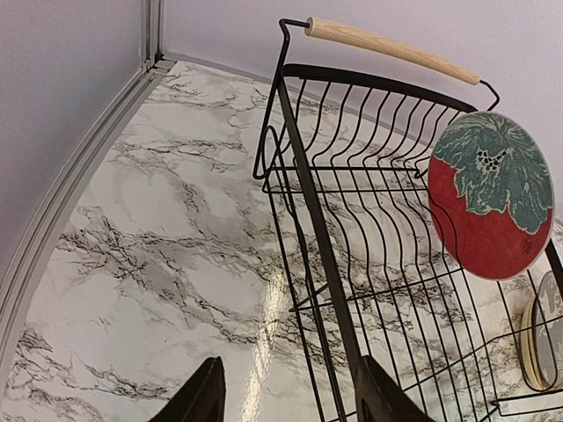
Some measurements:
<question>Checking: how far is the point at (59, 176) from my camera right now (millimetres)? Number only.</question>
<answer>322</answer>
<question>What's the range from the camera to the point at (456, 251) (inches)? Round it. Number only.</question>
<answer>15</answer>
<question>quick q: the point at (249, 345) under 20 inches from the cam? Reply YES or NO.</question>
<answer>YES</answer>
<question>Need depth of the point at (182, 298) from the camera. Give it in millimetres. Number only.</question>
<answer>278</answer>
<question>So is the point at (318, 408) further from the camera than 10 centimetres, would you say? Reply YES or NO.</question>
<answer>YES</answer>
